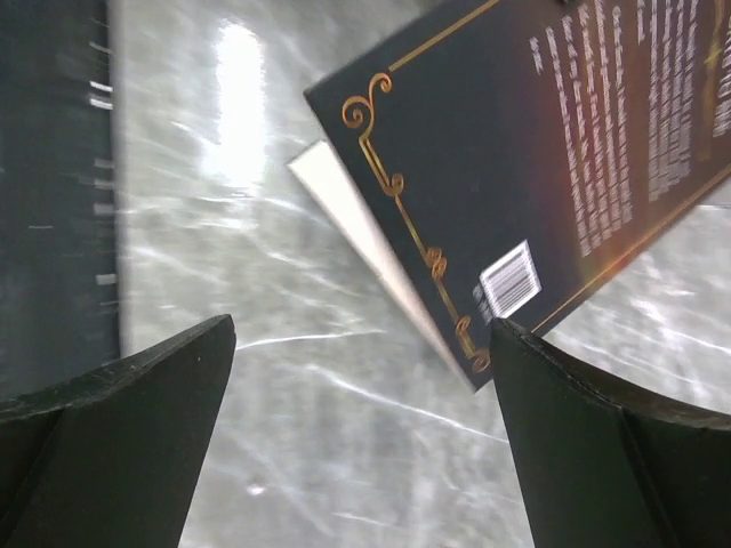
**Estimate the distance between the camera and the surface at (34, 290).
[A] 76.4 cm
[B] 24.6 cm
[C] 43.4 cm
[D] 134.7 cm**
B

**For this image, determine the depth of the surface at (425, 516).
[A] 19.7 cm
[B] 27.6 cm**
B

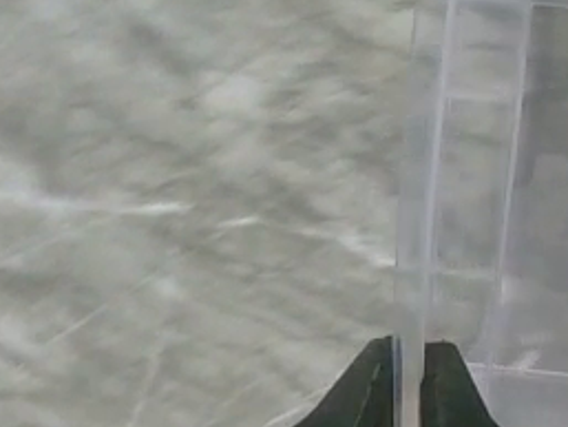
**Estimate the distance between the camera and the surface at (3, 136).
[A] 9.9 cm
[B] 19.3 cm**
B

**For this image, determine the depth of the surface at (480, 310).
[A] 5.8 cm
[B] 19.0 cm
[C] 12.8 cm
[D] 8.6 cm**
B

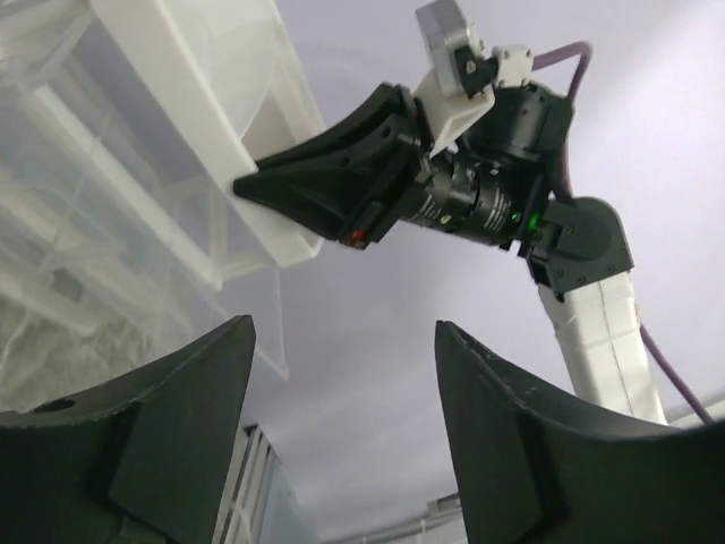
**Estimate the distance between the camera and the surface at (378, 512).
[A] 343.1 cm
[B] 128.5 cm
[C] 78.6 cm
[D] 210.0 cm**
C

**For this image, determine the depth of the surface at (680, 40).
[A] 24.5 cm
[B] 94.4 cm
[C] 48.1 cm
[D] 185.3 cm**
C

